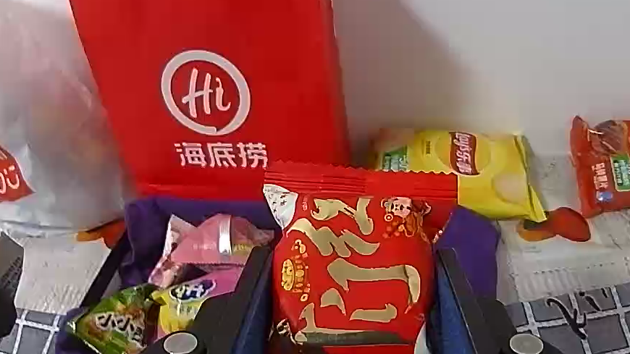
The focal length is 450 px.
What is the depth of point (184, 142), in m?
0.403
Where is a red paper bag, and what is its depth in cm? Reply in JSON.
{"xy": [209, 46], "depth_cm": 34.1}
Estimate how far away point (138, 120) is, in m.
0.391
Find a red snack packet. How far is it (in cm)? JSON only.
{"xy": [358, 233], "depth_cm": 10.9}
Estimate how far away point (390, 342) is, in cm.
9.2
